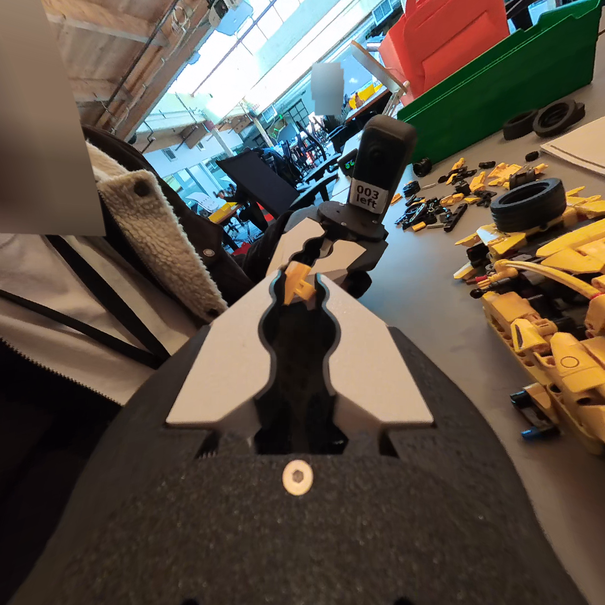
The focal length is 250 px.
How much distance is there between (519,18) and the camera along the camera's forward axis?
1.033 m

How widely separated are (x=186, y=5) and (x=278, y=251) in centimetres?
569.0

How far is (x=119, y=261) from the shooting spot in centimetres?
27.9

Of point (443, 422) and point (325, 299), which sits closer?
point (443, 422)

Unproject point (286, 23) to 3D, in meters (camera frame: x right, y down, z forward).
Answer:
(-0.293, -5.139, 4.675)

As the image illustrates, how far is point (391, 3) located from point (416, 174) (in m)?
6.728

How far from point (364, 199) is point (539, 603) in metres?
0.274

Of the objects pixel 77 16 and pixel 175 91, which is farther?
pixel 175 91

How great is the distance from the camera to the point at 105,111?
445.1 centimetres

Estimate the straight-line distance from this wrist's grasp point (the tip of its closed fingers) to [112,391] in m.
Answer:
0.211

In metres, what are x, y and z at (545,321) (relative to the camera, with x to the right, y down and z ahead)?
(0.136, 0.011, 0.142)

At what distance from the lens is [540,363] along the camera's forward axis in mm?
133

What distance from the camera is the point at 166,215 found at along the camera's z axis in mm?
280

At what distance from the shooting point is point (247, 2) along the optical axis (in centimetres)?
352.9

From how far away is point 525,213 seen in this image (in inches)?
7.43

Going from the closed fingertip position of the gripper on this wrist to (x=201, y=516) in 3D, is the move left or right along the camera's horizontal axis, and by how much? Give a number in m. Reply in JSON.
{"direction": "left", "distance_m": 0.017}

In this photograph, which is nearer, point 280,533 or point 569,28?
point 280,533

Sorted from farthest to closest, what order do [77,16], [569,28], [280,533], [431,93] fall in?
[77,16] → [431,93] → [569,28] → [280,533]

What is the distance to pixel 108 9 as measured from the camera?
320.1 centimetres

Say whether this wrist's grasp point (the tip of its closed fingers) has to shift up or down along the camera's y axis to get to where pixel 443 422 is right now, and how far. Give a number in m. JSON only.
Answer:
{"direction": "down", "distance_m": 0.045}

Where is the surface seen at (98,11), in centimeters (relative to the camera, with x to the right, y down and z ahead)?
(-246.0, -351.5, 306.6)

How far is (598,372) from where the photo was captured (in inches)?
4.27

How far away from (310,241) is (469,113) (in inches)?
18.44

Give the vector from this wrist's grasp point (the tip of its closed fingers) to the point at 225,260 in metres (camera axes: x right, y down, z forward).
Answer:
(-0.109, -0.045, 0.211)

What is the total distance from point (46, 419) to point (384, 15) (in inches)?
282.73

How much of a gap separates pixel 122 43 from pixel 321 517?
5.819m

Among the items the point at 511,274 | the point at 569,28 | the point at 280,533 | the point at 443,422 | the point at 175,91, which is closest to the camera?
the point at 280,533
